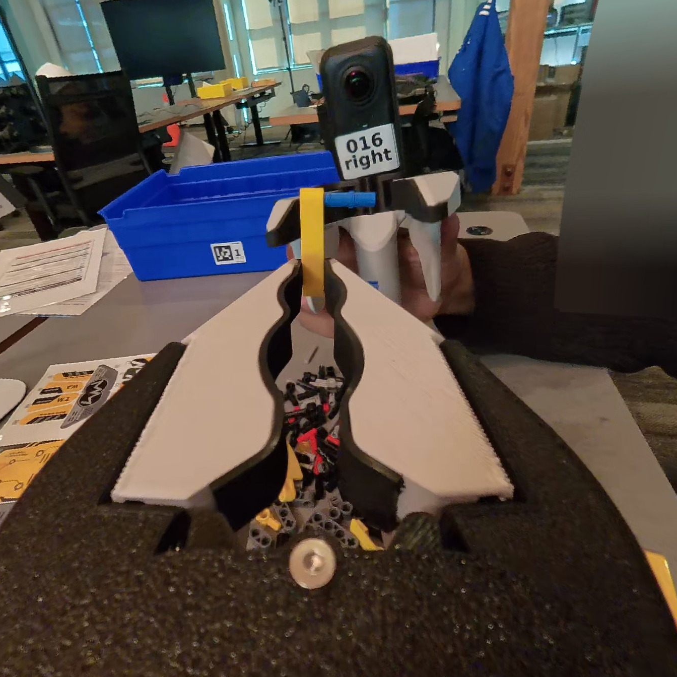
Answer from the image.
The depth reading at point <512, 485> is 7.0cm.
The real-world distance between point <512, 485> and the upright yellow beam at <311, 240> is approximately 9.3cm.
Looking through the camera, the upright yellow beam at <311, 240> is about 13.3cm away.
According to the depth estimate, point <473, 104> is 169.6cm from the camera.
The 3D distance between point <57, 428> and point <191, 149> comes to 312.2cm.
